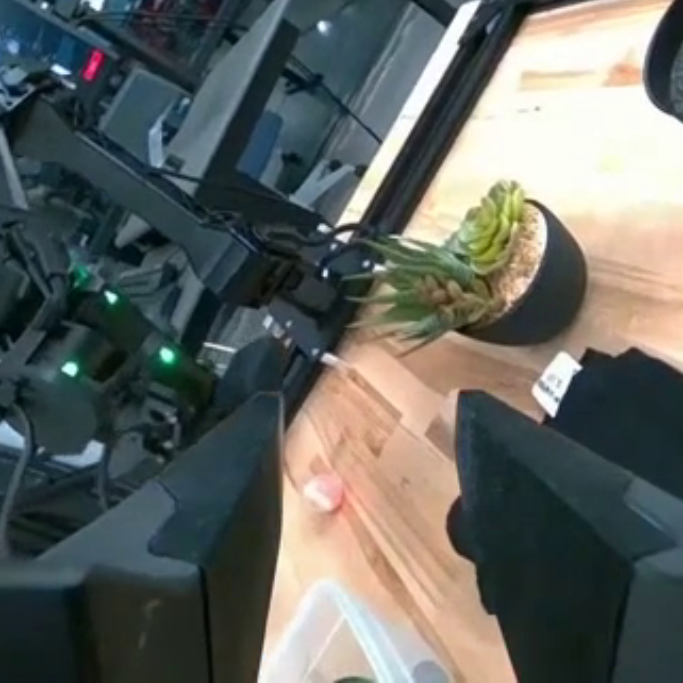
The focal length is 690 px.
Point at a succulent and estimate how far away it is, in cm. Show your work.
Location: (481, 243)
Edges: (467, 260), (523, 193)
Apparent size = √((523 - 467)² + (260 - 193)²) = 87 px
Physical size ≈ 5.6 cm
Distance = focal length × physical size / apparent size = 690 × 5.6 / 87 = 44.4 cm
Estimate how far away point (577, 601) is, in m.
0.07
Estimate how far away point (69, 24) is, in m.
1.18
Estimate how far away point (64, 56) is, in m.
1.23
